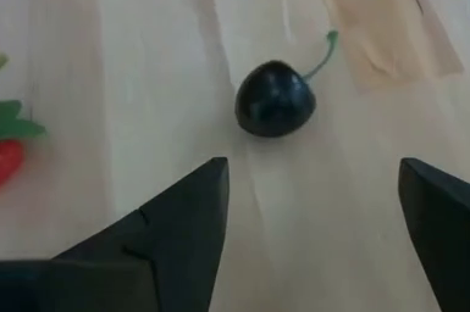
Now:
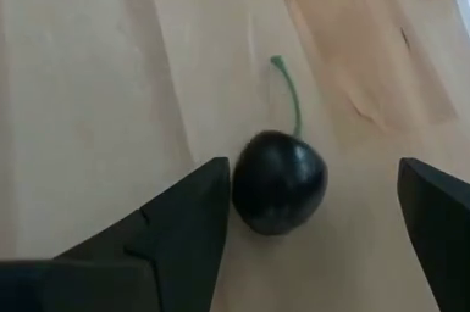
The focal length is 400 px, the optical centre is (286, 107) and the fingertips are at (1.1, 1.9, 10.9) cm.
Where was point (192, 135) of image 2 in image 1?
[235, 82]
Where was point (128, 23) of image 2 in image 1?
[190, 0]
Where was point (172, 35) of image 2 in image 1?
[223, 9]
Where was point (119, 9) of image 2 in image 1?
out of view
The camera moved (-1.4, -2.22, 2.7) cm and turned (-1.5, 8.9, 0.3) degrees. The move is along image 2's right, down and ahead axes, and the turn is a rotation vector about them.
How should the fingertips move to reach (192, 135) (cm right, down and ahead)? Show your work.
Match in image 1: (235, 82)
Lens distortion: small
Without the rotation = (235, 82) rotated by (1.5, -8.9, -0.3) degrees = (170, 71)
Parallax in y = 71 - 135 = -64 px
Pixels from centre = 71 - 107 = -36 px
Depth = (focal length * move down - pixels from centre * move ahead) / parallax = (400 * (-2.22) - (-36) * 2.7) / (-64) = (-888 - (-97.2)) / (-64) = -790.8 / (-64) = 12.4 cm
Right of the camera = (x - centre x) * depth / focal length = (192 - 286) * 12.4 / 400 = -2.9 cm
Down from the camera = (y - centre y) * depth / focal length = (135 - 107) * 12.4 / 400 = 0.9 cm
Offset = (right, down, depth) - fingertips = (-2.9, 0.9, 12.4) - (1.1, 1.9, 10.9) = (-4.0, -1.0, 1.5) cm
Between the fingers? no
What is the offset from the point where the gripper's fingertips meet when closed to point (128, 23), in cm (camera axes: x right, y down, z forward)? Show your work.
Match in image 1: (190, 0)
Lens distortion: small
Without the rotation = (190, 0) rotated by (1.5, -8.9, -0.3) degrees = (119, -17)
Parallax in y = -17 - 23 = -40 px
Pixels from centre = -17 - 107 = -124 px
Depth = (focal length * move down - pixels from centre * move ahead) / parallax = (400 * (-2.22) - (-124) * 2.7) / (-40) = (-888 - (-334.8)) / (-40) = -553.2 / (-40) = 13.8 cm
Right of the camera = (x - centre x) * depth / focal length = (128 - 286) * 13.8 / 400 = -5.5 cm
Down from the camera = (y - centre y) * depth / focal length = (23 - 107) * 13.8 / 400 = -2.9 cm
Offset = (right, down, depth) - fingertips = (-5.5, -2.9, 13.8) - (1.1, 1.9, 10.9) = (-6.6, -4.8, 2.9) cm
Between the fingers? no
